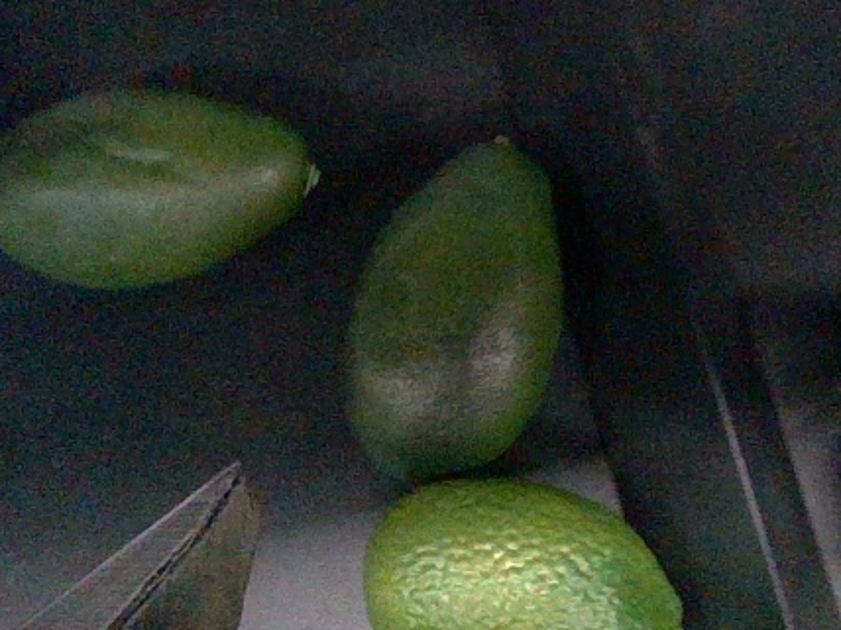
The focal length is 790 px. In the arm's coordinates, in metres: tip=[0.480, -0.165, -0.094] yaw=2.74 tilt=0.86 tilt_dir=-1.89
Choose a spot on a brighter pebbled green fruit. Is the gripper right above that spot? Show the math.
Brighter pebbled green fruit: pixel (525, 595)
Spot straight below the gripper: (558, 528)
Error right in the image ≈ -0.008 m
Error up in the image ≈ -0.015 m
Image right, in the arm's axes = (cos(yaw), sin(yaw)) = (cos(2.74), sin(2.74)) = (-0.920, 0.391)
Image up, in the arm's axes = (-sin(yaw), cos(yaw)) = (-0.391, -0.920)
Move = error right × image right + error up × image up = -0.008 × (-0.920, 0.391) + (-0.015) × (-0.391, -0.920) = (0.013, 0.011) m
Goal = tip + move = (0.480, -0.165) + (0.013, 0.011) = (0.493, -0.154) m
Length of the move = √(0.013² + 0.011²) = 0.017 m
Lined up (within 0.02 m)? 0.017 < 0.02, so yes
